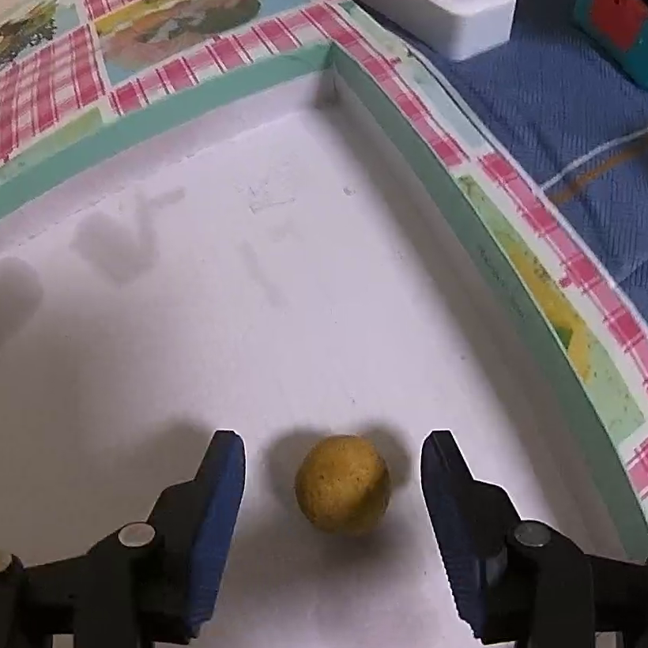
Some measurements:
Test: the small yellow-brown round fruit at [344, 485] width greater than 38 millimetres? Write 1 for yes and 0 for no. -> 0
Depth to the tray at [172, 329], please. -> Somewhere near 0.155 metres.
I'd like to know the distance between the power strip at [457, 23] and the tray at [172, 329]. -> Close to 0.182 metres.
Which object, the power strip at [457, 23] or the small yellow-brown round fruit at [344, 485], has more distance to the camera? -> The power strip is the farther one.
